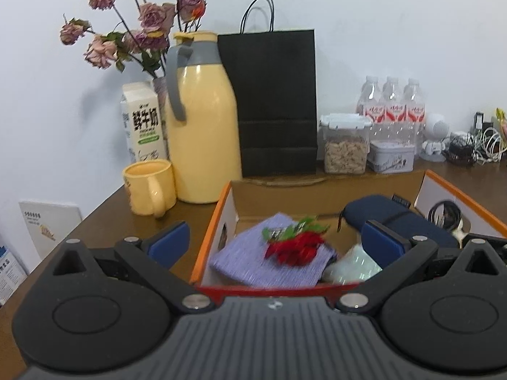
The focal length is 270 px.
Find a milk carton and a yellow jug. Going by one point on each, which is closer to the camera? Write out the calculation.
Milk carton: at (142, 124), depth: about 52.4 cm
Yellow jug: at (201, 129), depth: about 45.1 cm
Compare the depths: 45.1 < 52.4
Answer: yellow jug
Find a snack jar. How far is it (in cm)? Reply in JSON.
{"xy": [345, 142], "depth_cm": 58.5}
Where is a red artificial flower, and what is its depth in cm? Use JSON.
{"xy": [296, 247], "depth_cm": 22.1}
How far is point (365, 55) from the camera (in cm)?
65.6
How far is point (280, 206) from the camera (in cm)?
41.3
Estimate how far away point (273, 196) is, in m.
0.41
